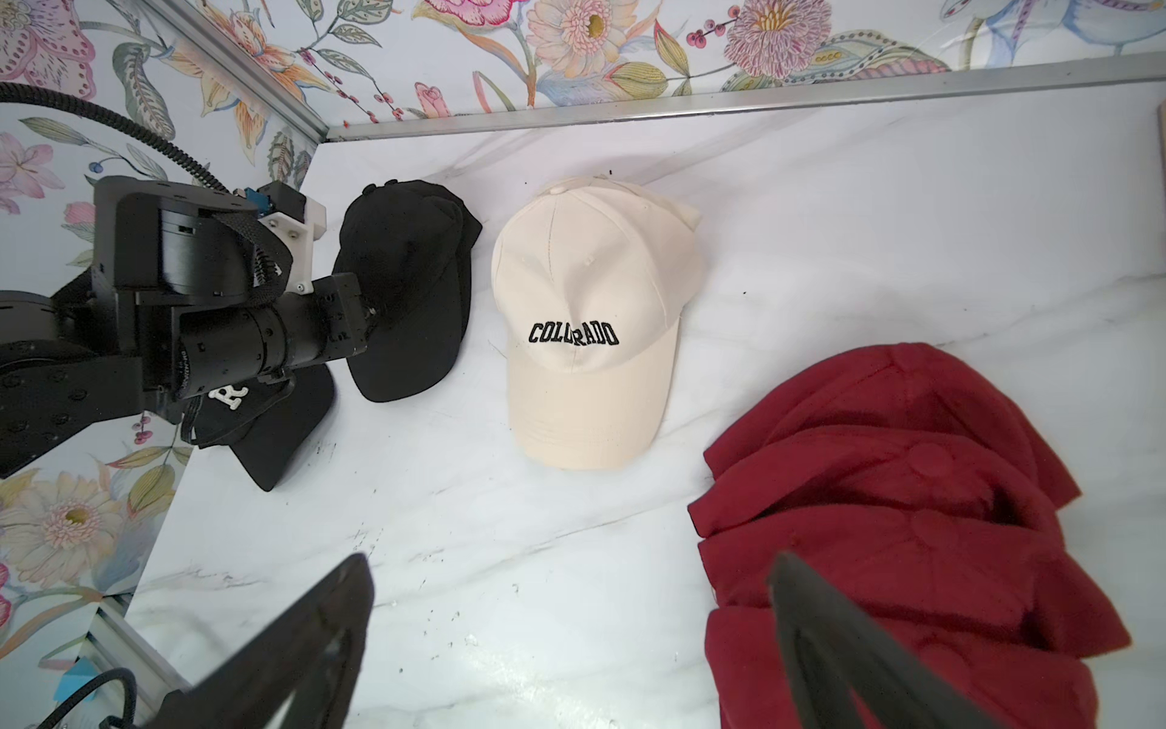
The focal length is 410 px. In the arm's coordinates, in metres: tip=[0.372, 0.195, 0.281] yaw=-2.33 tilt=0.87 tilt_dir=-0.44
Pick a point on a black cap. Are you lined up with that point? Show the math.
Black cap: at (410, 231)
Going straight down, the gripper lands at: (687, 531)
Offset right in the picture ≈ -0.272 m
Offset up in the picture ≈ 0.291 m
Picture right, in the arm's axes = (cos(yaw), sin(yaw)) = (cos(-2.33), sin(-2.33)) = (-0.688, -0.725)
Picture up, in the arm's axes = (-sin(yaw), cos(yaw)) = (0.725, -0.688)
Move = offset right * picture right + offset up * picture up = -0.272 * (-0.688, -0.725) + 0.291 * (0.725, -0.688) = (0.398, -0.003) m
Goal = tip + move = (0.372, 0.195) + (0.398, -0.003) = (0.770, 0.192) m
Length of the move = sqrt(0.398^2 + (-0.003)^2) = 0.398 m
Lined up (within 0.02 m)? 0.398 >= 0.02, so no
